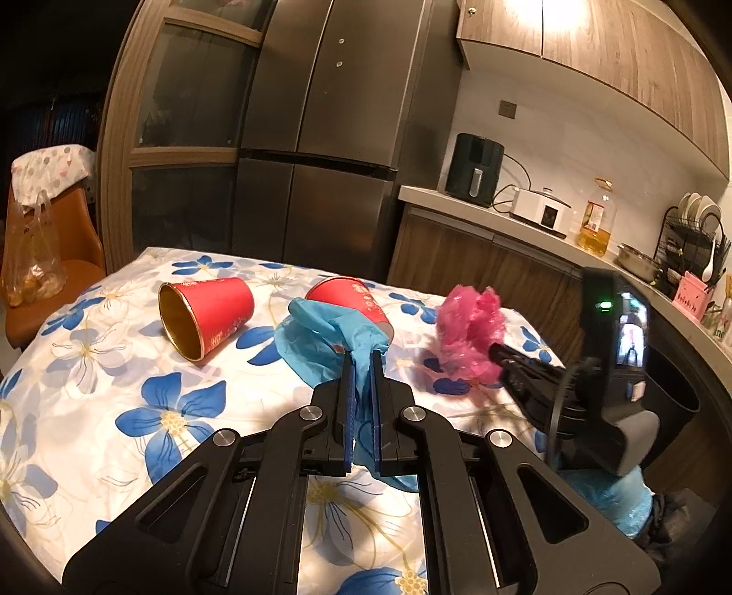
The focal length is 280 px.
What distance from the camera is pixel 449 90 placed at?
976mm

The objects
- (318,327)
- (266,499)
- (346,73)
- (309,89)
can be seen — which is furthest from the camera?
(309,89)

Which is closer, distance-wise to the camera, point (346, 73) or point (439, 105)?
point (346, 73)

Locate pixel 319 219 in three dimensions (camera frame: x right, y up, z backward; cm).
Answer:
(-15.0, 24.7, -92.2)

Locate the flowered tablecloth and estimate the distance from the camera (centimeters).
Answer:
(137, 393), 15.7 centimeters

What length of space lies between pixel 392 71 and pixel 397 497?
0.94m

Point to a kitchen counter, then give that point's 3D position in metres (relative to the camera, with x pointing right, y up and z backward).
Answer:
(527,229), at (0.504, 0.190, -0.736)

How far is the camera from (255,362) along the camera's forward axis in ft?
0.79

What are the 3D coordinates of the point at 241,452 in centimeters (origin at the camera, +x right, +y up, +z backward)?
(-3.5, -4.7, -6.5)

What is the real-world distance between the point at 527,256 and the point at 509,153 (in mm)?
694

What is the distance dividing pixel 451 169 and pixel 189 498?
1.27 meters

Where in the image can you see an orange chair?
(79, 229)

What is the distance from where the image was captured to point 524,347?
402mm

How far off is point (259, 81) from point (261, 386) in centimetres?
119.0

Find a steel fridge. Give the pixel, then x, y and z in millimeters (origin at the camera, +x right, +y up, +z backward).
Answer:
[320,137], at (-142, 509, -817)

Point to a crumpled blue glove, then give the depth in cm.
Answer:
[320,338], 14.4 cm

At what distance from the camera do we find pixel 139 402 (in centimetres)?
15.1

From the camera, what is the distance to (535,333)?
0.45 meters

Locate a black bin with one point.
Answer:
(677, 385)

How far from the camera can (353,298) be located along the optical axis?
0.29 meters

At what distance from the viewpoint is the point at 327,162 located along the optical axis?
33.21 inches

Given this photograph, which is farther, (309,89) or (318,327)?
(309,89)

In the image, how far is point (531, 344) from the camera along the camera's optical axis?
1.365ft
